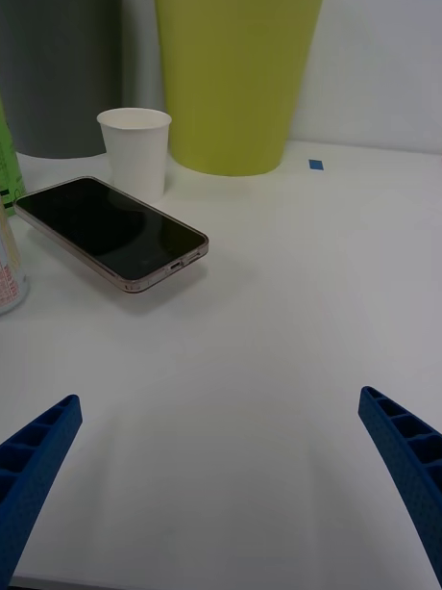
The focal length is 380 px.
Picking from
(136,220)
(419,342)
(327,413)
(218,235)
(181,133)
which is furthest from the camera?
(181,133)

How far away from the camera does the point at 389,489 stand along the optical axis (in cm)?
18.8

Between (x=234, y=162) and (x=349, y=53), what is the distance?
253 millimetres

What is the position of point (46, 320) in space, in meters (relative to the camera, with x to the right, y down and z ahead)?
(-0.121, 0.017, 0.261)

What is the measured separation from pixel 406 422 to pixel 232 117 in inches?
15.73

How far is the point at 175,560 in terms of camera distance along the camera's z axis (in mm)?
158

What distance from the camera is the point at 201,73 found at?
40.4 centimetres

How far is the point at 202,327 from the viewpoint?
26.6 centimetres

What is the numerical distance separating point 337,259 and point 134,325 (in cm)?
19.6

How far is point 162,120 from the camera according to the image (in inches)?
15.13

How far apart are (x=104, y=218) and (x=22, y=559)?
0.225 meters

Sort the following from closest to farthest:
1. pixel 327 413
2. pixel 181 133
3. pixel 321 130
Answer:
pixel 327 413
pixel 181 133
pixel 321 130

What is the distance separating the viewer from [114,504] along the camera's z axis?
0.173 metres

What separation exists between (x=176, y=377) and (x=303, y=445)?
83 mm

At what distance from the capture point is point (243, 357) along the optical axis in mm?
248

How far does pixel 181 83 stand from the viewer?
42.3 centimetres

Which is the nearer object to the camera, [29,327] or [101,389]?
[101,389]

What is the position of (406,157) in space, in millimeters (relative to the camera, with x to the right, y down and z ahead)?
(294, -218, 590)

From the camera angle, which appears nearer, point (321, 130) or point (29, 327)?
point (29, 327)

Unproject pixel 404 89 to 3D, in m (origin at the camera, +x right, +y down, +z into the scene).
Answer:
(0.275, -0.309, 0.558)

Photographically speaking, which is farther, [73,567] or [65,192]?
[65,192]

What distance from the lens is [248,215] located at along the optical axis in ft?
1.321

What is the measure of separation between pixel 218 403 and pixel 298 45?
15.25 inches
